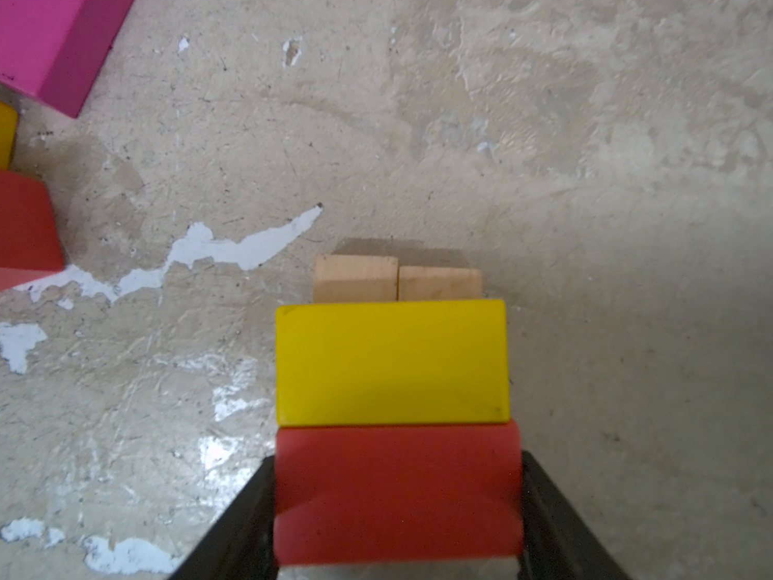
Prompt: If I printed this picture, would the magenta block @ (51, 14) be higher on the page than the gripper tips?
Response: Yes.

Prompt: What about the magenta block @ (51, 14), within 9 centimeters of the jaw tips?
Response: no

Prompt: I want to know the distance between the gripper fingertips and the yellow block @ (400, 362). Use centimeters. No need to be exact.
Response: Around 3 centimeters, I'd say.

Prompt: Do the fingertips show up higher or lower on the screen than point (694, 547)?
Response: In the image, the fingertips appear higher than point (694, 547).

